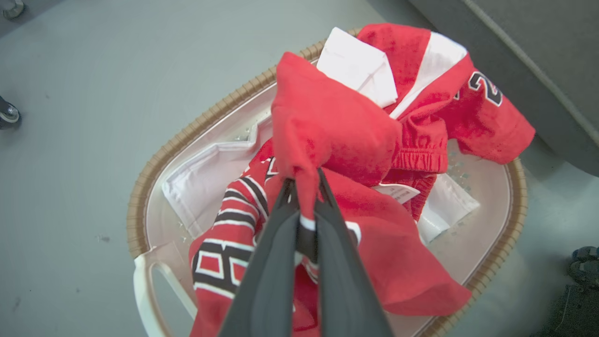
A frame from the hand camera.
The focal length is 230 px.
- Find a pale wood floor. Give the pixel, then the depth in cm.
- I can't tell, because I don't see any pale wood floor.
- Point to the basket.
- (196, 123)
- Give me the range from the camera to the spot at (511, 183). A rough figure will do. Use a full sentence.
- The estimated depth of the spot at (511, 183) from the camera is 20 centimetres.
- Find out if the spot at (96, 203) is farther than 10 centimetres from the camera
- yes
